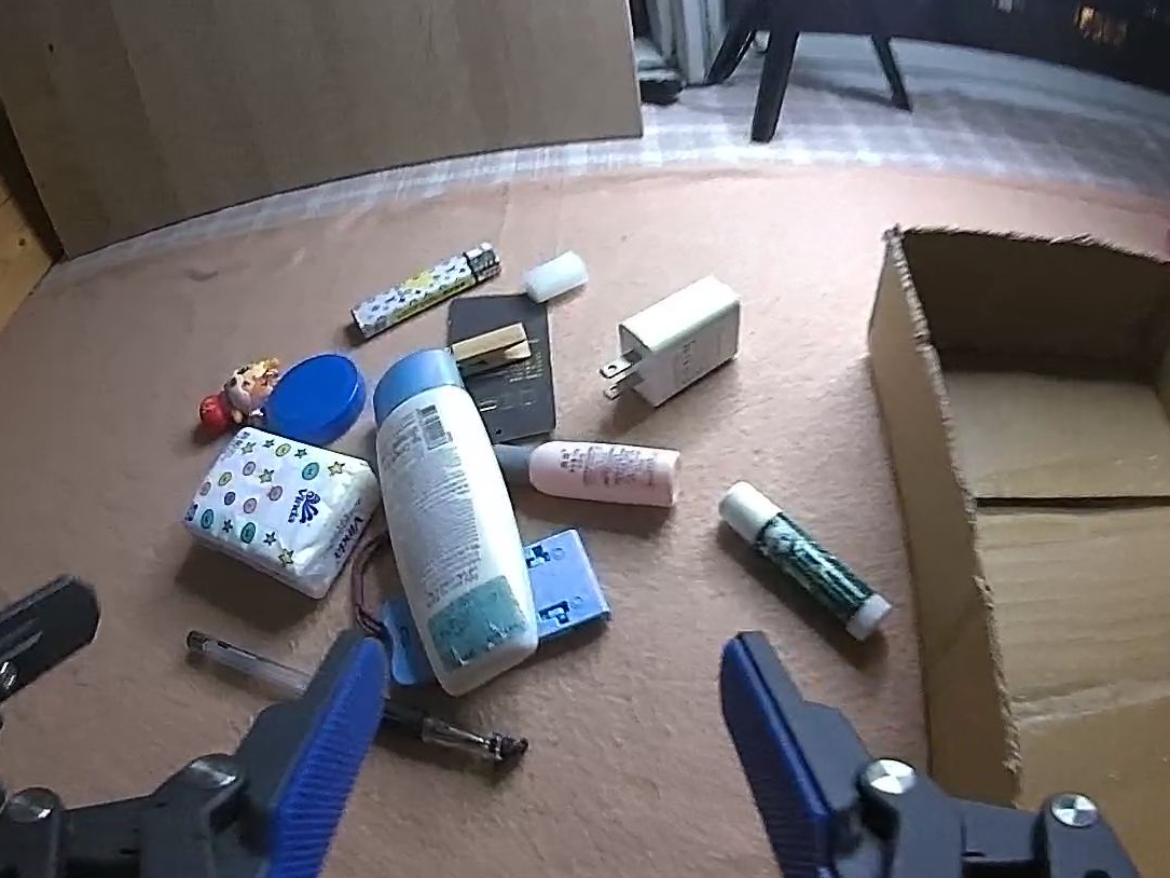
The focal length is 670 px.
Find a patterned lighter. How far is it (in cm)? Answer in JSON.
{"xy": [477, 264], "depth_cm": 33.8}
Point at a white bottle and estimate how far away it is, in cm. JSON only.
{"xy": [446, 503], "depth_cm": 22.4}
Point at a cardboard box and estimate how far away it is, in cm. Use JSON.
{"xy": [1082, 512], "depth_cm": 20.3}
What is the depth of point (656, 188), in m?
0.369
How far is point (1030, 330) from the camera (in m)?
0.238
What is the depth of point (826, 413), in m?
0.258
